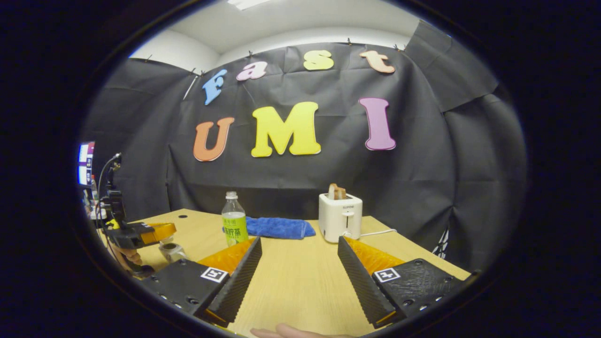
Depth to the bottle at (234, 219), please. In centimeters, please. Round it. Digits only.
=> 31
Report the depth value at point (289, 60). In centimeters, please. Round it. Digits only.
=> 76
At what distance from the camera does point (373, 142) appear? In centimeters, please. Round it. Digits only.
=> 60
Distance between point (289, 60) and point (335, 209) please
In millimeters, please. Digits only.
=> 1069
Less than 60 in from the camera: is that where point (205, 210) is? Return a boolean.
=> True
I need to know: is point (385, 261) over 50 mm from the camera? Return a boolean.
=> True
